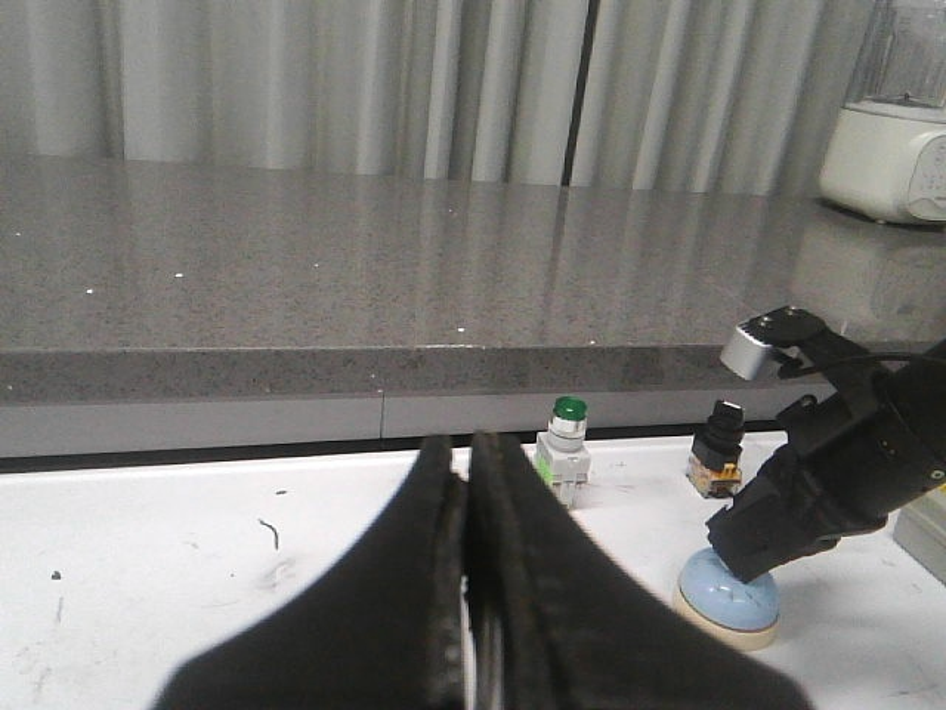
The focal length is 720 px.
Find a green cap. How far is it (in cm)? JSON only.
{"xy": [571, 407], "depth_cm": 52.4}
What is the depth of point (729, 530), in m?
0.427
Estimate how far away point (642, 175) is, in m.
1.232
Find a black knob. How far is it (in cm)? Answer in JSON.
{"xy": [722, 448], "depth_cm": 56.4}
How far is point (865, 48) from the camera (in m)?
1.248
